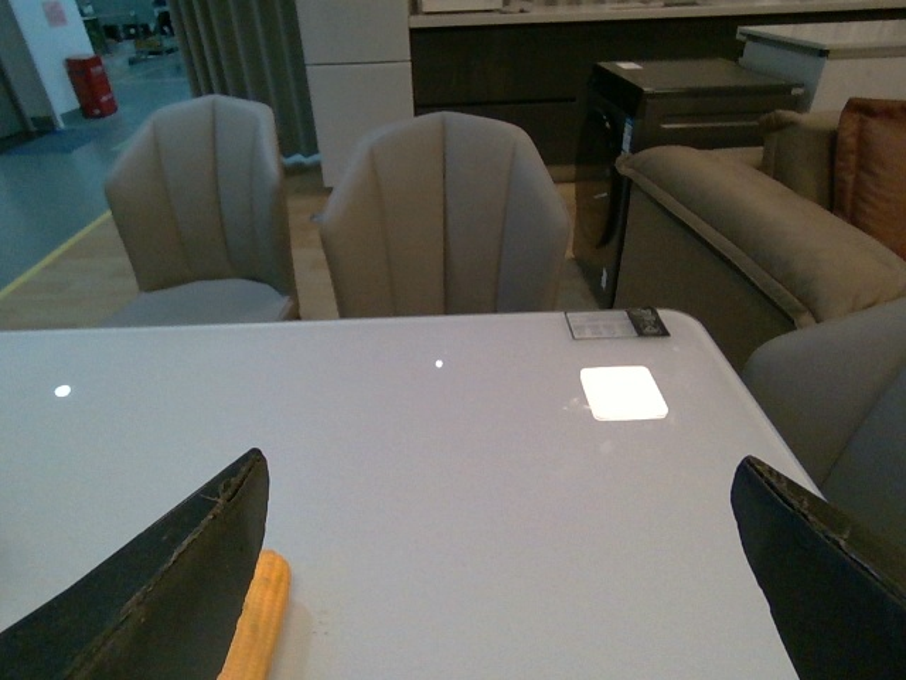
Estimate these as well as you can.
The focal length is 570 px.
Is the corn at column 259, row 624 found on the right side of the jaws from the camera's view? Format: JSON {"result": false}
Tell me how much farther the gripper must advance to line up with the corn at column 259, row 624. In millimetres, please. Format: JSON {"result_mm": 168}
